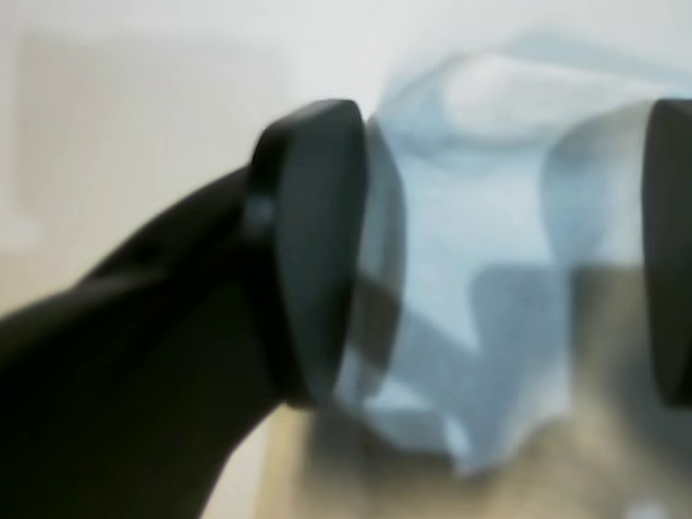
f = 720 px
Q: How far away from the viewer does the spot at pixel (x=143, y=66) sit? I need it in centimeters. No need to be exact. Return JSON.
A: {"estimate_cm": 14}
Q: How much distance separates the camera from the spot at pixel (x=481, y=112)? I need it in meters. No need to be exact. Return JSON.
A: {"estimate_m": 0.12}
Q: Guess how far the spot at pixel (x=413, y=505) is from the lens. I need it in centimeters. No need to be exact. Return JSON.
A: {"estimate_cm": 13}
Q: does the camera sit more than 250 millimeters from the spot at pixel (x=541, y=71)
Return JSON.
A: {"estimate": false}
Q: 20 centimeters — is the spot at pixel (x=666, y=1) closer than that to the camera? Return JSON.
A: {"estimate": true}
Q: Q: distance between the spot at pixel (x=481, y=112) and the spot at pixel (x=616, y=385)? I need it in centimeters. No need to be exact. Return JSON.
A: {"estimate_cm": 5}
